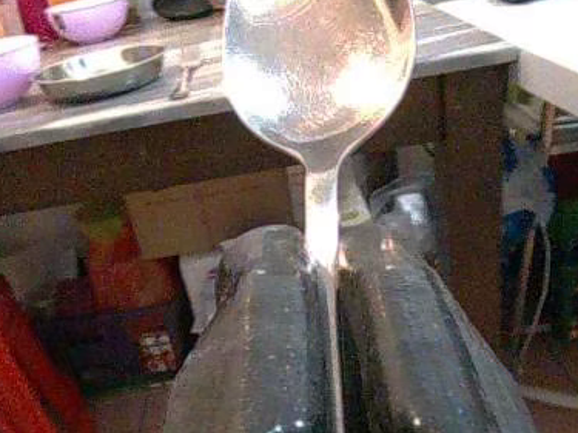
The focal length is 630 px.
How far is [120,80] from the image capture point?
655 millimetres

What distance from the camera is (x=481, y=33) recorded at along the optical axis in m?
0.661

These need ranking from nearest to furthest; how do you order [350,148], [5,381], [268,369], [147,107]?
[268,369], [350,148], [147,107], [5,381]

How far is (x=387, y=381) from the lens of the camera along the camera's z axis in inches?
2.41

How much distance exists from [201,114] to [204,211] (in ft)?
1.869

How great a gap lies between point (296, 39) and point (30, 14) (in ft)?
3.790

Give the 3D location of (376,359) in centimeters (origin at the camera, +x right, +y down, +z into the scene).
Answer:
(0.9, 1.5, 6.4)

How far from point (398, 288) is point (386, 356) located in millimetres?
12

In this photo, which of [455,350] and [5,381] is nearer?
[455,350]

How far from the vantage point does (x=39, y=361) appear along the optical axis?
104.9cm

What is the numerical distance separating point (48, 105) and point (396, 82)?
25.45 inches

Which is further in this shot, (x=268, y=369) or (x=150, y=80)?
(x=150, y=80)

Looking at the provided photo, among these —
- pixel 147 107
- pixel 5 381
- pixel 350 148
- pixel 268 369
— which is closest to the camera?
pixel 268 369

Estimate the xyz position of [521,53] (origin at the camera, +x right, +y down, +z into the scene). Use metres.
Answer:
(0.221, -0.155, 0.599)

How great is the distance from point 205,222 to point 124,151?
54.3 centimetres

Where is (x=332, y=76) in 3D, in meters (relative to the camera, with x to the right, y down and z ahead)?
(0.008, -0.025, 0.115)

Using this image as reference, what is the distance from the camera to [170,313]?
49.63 inches

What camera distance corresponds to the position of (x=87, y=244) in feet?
4.008

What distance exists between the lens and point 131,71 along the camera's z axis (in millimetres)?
654

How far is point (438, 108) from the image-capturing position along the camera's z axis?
0.639 meters

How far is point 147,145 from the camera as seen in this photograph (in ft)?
2.077

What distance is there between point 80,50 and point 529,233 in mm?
775

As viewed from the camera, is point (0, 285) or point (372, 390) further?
point (0, 285)
